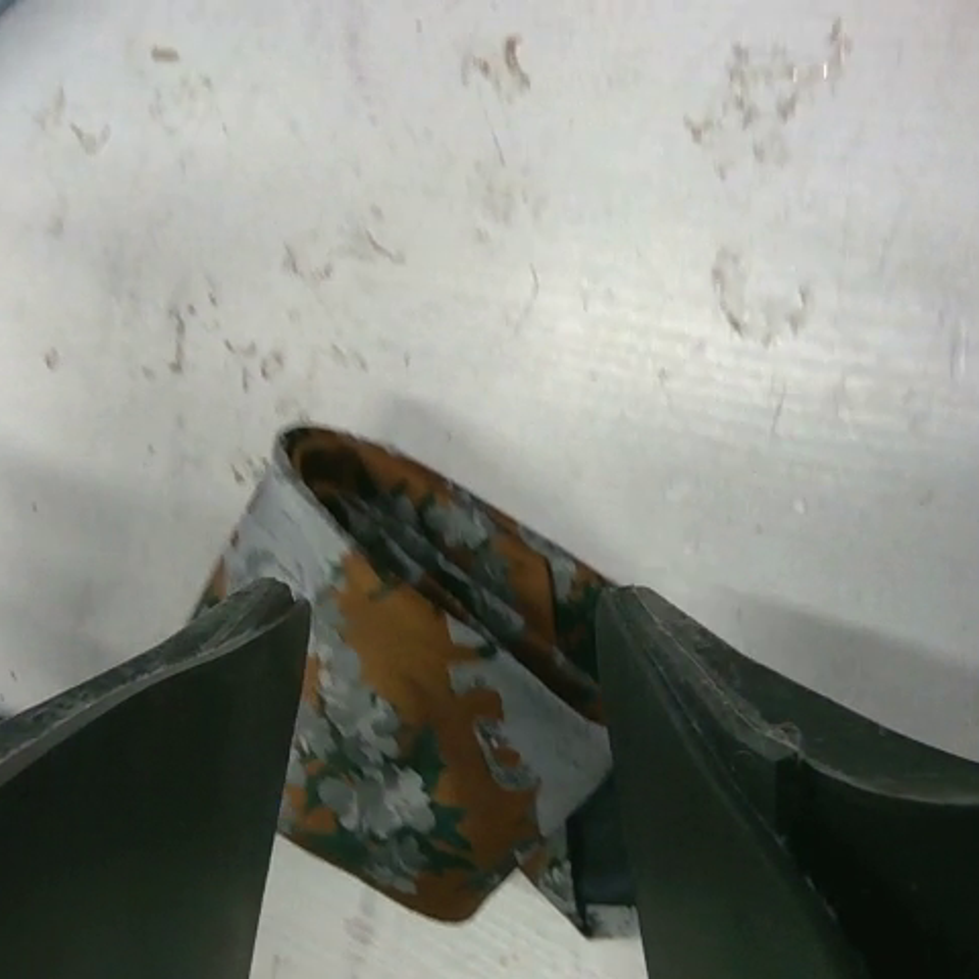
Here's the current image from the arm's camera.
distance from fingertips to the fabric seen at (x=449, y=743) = 54 mm
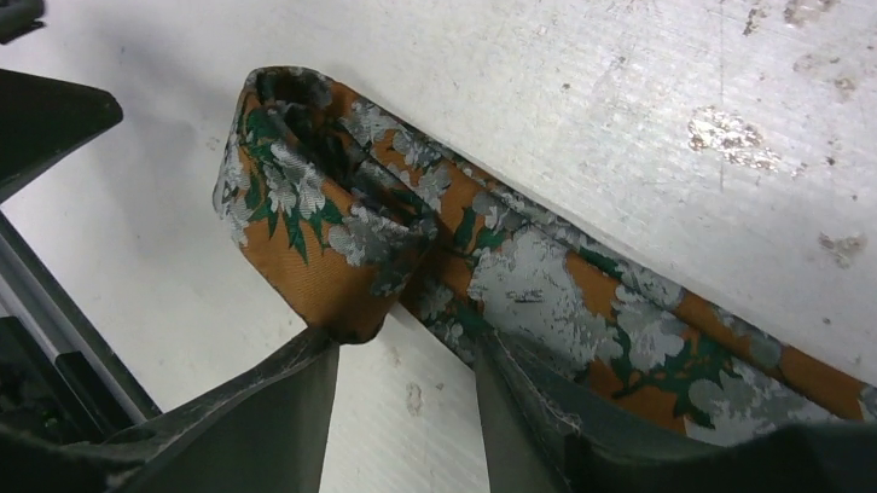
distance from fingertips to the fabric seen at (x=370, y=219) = 35 mm
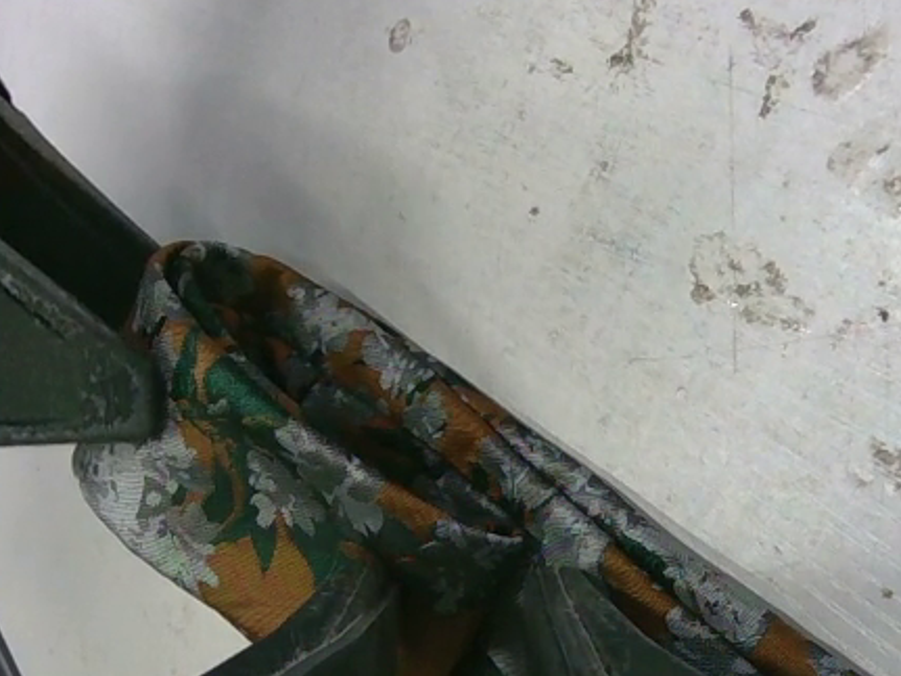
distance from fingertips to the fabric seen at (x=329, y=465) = 29 mm
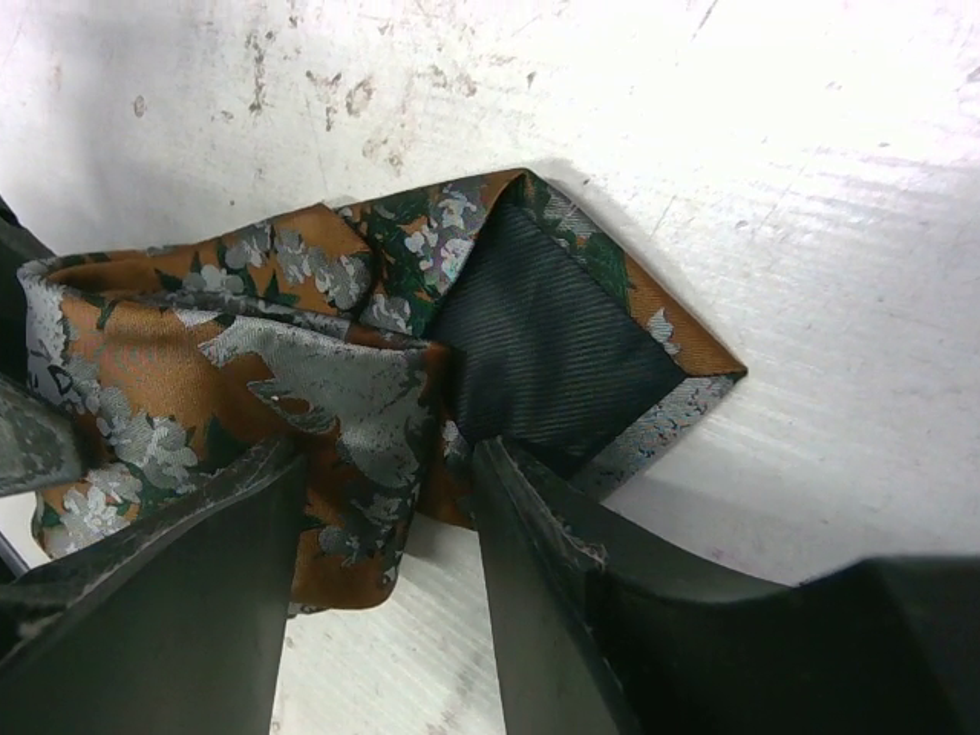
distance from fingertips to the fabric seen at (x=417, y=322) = 30 mm
